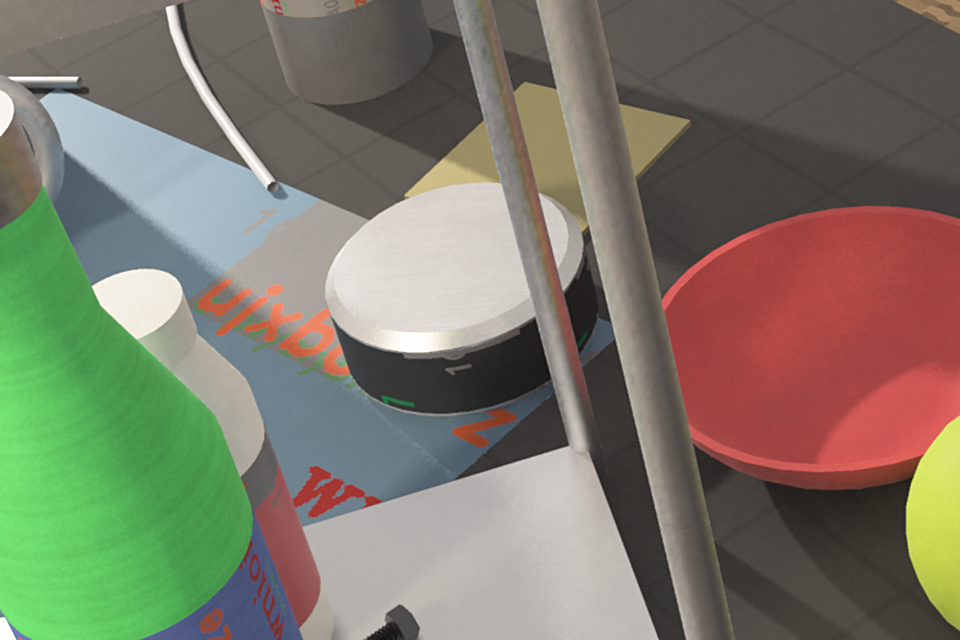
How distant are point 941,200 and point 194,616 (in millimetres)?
355

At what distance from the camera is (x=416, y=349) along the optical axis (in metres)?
0.706

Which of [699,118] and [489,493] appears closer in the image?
[489,493]

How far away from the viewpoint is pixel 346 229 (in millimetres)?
819

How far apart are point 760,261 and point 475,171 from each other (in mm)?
146

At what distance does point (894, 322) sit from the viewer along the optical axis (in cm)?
70.8

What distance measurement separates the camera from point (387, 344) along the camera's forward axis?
710 mm

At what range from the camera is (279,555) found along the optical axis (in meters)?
0.613

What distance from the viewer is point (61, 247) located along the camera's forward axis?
460 millimetres

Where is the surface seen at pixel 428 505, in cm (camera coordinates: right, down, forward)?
(-1.5, 5.5, 67.7)

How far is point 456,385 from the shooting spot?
2.338ft

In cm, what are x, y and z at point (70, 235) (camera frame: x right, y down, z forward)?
(-15.3, -3.2, 85.5)

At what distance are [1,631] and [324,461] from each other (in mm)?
114

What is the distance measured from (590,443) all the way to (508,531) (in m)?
0.039

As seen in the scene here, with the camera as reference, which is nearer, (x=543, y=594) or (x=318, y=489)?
(x=543, y=594)

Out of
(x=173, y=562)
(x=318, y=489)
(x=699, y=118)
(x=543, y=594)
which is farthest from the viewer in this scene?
(x=699, y=118)

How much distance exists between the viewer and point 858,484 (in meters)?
0.635
